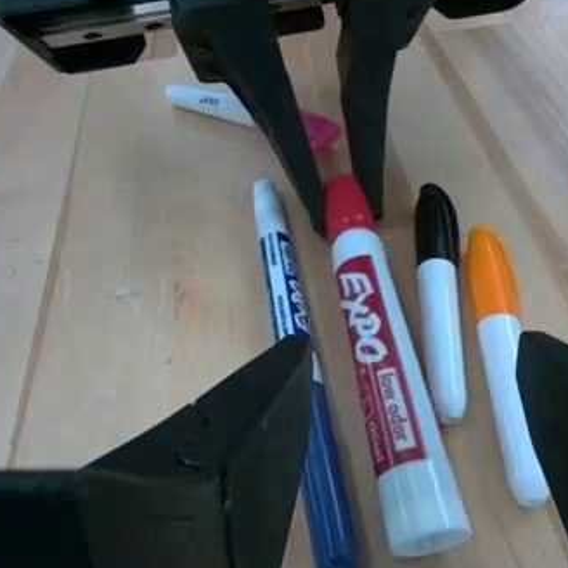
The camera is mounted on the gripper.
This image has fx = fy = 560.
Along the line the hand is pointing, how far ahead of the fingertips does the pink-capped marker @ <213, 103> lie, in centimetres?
About 15.7 centimetres.
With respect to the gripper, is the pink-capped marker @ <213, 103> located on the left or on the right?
Left.
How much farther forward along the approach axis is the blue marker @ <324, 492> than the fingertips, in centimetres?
Approximately 0.8 centimetres.
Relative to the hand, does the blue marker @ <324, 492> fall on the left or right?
Left, I think.
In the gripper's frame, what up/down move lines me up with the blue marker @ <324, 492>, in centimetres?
You'd move 3.9 centimetres down.
